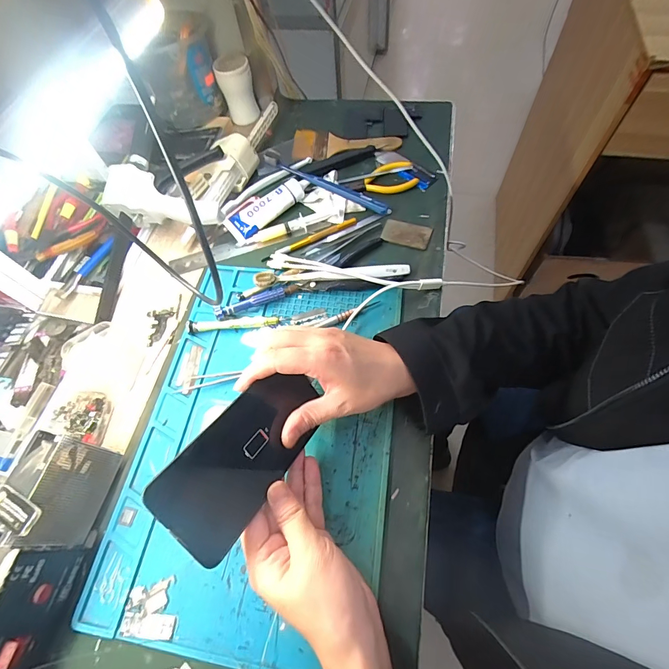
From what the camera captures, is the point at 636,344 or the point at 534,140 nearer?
the point at 636,344

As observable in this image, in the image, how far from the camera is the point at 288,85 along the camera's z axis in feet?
1.937

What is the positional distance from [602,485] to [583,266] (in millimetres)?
988

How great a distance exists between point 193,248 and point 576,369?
18.58 inches

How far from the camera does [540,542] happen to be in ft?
1.053

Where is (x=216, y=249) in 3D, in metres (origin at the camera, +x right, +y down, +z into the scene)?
(-0.160, -0.114, 0.486)

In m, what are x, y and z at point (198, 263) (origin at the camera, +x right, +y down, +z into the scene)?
(-0.182, -0.094, 0.482)

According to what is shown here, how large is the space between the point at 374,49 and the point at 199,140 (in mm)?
2089

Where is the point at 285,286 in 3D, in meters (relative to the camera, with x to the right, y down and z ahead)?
(-0.059, -0.058, 0.432)

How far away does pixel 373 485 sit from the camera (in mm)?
332

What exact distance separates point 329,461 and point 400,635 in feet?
0.458

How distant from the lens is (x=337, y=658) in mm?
231

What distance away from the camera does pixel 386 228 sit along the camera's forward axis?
1.524 feet

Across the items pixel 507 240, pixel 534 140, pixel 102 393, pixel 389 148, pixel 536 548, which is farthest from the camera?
pixel 507 240

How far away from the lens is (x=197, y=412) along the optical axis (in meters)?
0.371

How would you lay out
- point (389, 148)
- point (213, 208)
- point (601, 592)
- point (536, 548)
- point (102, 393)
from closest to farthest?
point (601, 592), point (536, 548), point (102, 393), point (213, 208), point (389, 148)

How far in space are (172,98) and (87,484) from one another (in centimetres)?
53.7

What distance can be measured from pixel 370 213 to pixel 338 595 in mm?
419

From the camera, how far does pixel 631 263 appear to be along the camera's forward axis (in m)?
1.013

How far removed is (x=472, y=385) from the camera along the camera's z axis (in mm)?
330

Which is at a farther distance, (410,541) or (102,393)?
(102,393)

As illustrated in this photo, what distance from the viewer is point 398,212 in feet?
1.581

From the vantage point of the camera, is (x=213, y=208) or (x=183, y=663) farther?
(x=213, y=208)
